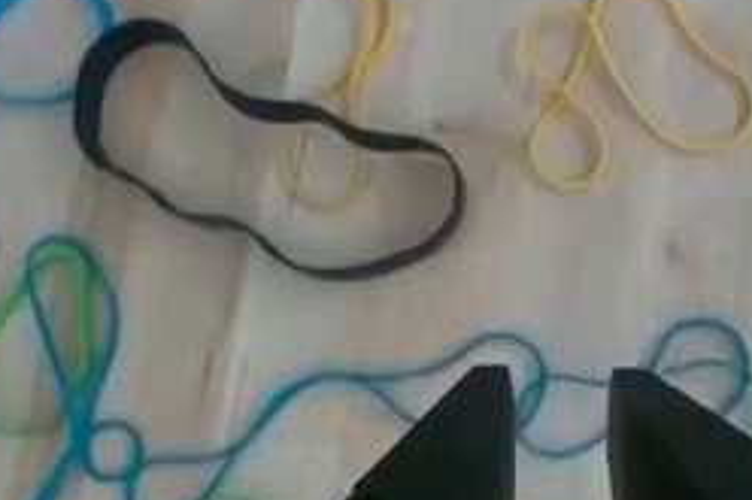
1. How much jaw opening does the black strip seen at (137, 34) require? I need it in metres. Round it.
I'd estimate 0.05 m.
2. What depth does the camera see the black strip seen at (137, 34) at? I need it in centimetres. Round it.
Approximately 37 cm.
